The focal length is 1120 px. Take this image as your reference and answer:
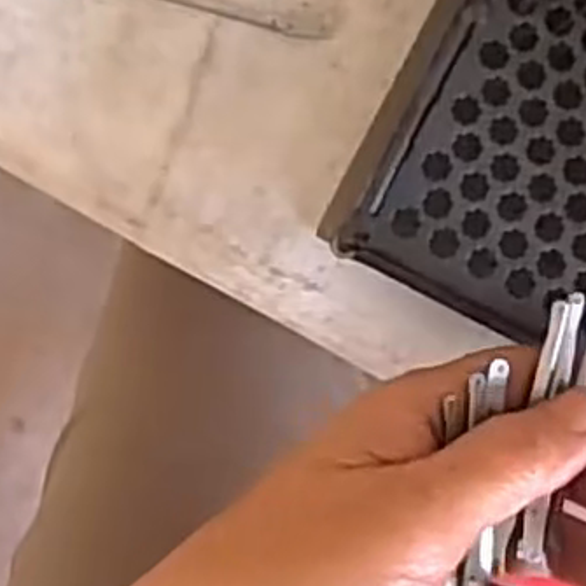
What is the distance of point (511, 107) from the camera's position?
11.93 inches

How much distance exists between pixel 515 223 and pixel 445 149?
2.8 centimetres

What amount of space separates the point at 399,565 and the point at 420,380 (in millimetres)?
50

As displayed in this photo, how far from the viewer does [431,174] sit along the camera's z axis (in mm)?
302

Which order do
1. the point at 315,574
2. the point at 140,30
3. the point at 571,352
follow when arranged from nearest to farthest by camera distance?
the point at 315,574, the point at 571,352, the point at 140,30

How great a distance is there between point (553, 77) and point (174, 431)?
0.666ft

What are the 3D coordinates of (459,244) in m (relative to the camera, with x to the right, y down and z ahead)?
(0.045, -0.013, 0.303)

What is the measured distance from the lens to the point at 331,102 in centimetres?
36.6

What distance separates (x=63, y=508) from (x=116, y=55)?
18.0cm

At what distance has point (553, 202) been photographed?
30.4cm

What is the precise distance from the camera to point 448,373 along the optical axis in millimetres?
277

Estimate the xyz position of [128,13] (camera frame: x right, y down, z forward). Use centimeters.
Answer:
(-5.3, -9.1, 36.0)

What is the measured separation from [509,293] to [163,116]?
129 mm

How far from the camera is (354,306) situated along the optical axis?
1.197 feet

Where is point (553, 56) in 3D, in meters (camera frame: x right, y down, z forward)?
(0.072, -0.065, 0.304)

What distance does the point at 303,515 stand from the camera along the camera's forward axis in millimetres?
242

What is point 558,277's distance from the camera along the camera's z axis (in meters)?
0.304

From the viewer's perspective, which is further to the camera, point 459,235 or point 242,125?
point 242,125

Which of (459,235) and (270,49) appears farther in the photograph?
(270,49)

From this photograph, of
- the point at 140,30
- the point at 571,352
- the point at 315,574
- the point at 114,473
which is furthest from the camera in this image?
the point at 114,473

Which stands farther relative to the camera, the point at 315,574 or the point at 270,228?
the point at 270,228

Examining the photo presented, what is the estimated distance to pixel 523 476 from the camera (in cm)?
25.4

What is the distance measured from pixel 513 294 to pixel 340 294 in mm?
75
